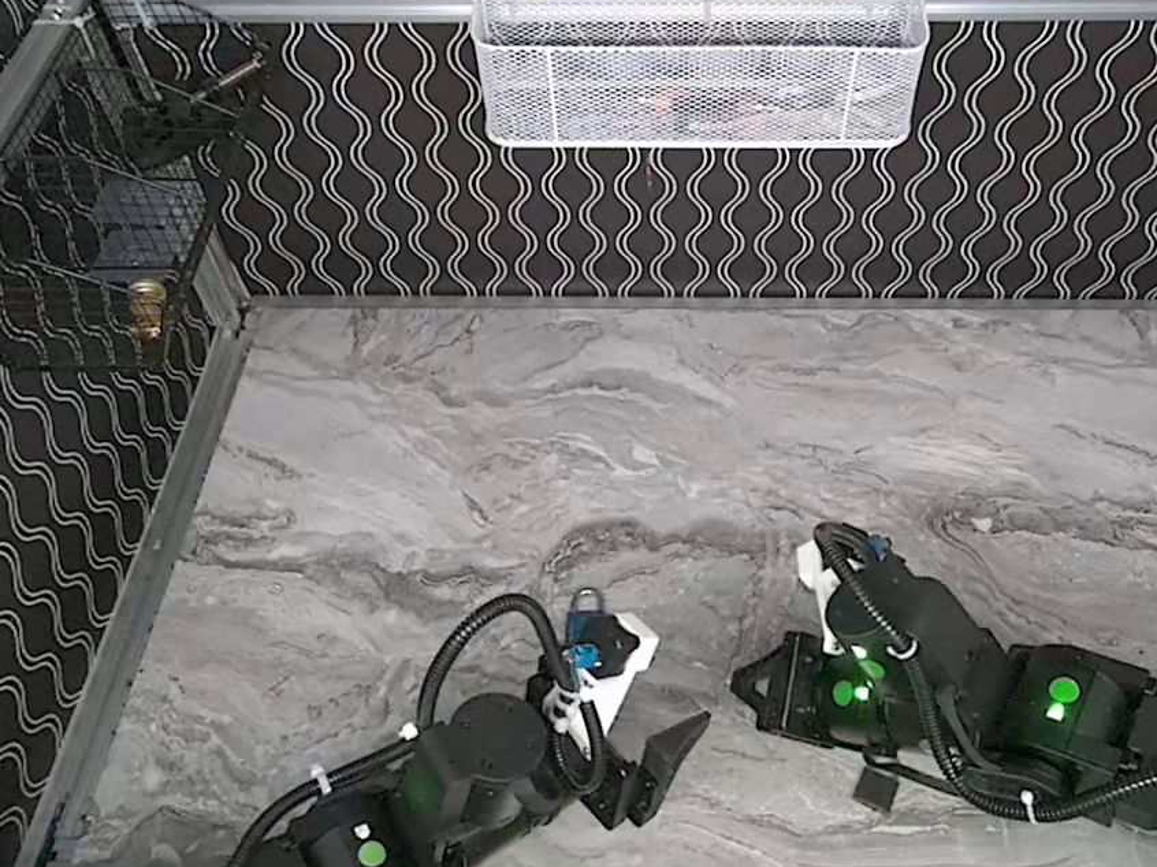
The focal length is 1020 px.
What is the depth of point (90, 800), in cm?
87.4
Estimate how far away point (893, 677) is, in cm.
55.8
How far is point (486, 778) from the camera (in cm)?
56.5
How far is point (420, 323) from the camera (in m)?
1.20
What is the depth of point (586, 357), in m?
1.18
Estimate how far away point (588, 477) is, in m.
1.07
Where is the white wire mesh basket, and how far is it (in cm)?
(632, 44), 60.5 cm
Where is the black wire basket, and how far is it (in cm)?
(110, 153), 101.2 cm
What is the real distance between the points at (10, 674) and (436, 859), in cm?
49.6
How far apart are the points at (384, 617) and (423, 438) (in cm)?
21.4
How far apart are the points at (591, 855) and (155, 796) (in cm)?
37.7
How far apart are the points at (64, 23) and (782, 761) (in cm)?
89.7
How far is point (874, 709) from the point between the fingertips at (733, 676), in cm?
15.2
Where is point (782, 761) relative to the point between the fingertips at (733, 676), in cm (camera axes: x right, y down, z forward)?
5.2, 10.8, 13.6
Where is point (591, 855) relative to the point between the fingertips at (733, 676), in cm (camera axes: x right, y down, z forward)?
-11.0, 17.0, 9.1
